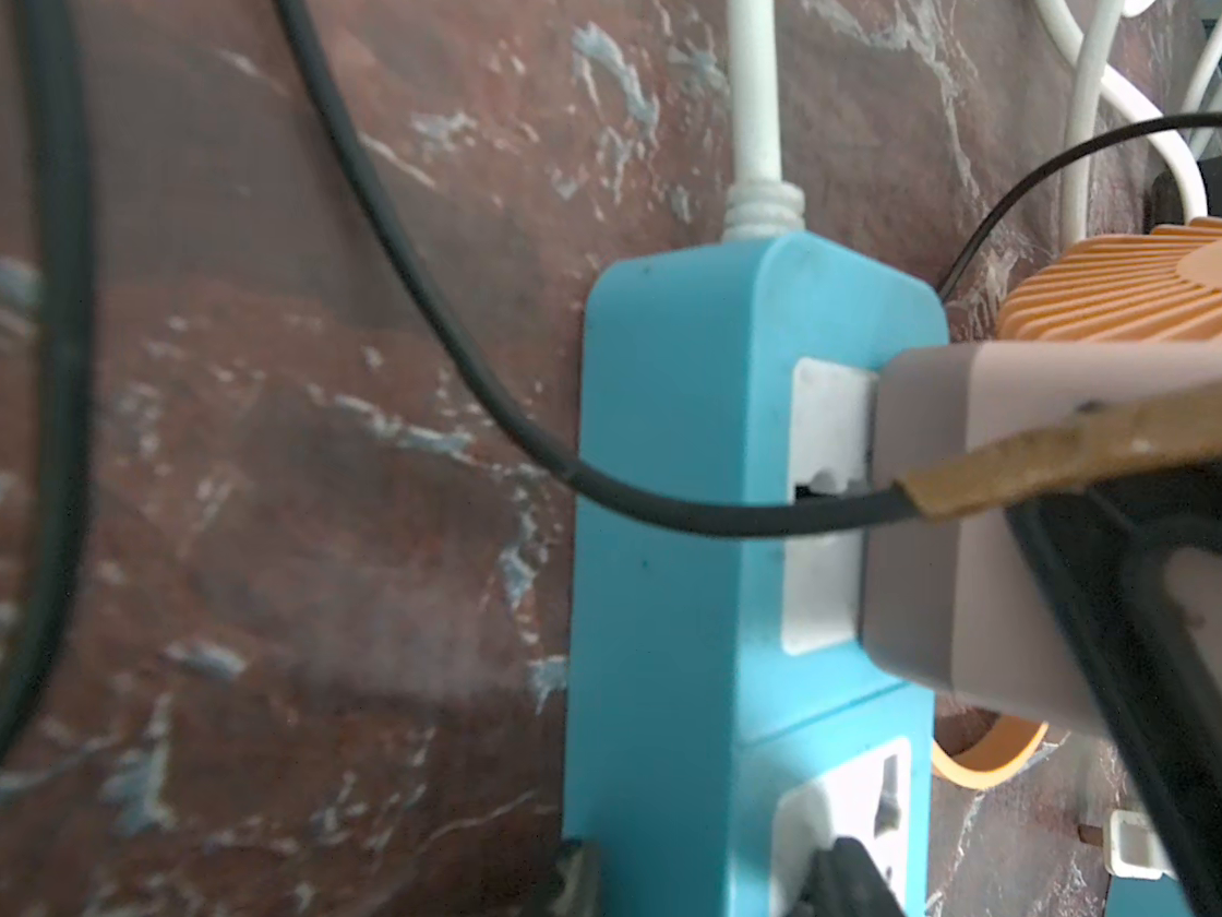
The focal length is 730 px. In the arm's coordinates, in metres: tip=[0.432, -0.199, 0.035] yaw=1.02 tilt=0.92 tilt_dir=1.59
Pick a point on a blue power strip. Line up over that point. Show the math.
Blue power strip: at (709, 719)
Going straight down, the gripper lands at: (702, 866)
Offset right in the image ~ -0.007 m
Offset up in the image ~ 0.021 m
Image right, in the arm's axes = (cos(yaw), sin(yaw)) = (cos(1.02), sin(1.02)) = (0.523, 0.852)
Image up, in the arm's axes = (-sin(yaw), cos(yaw)) = (-0.852, 0.523)
Move = offset right * image right + offset up * image up = -0.007 * (0.523, 0.852) + 0.021 * (-0.852, 0.523) = (-0.022, 0.005) m
Target = tip + move = (0.432, -0.199) + (-0.022, 0.005) = (0.410, -0.194) m
Length of the move = sqrt((-0.022)**2 + 0.005**2) = 0.023 m
Lined up to begin with (within 0.02 m)? 0.023 >= 0.02, so no
